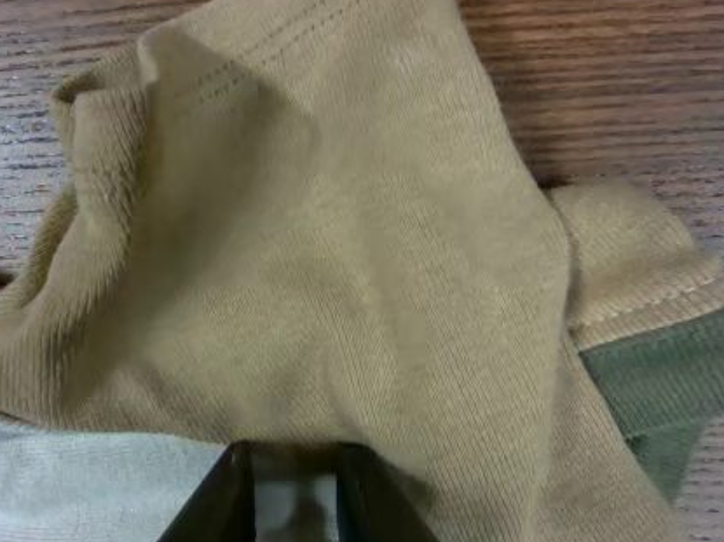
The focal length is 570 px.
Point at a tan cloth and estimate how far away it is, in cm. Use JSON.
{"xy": [292, 283], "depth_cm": 10.0}
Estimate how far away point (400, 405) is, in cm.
9.7
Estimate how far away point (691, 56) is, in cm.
8.6
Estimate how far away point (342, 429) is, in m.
0.100
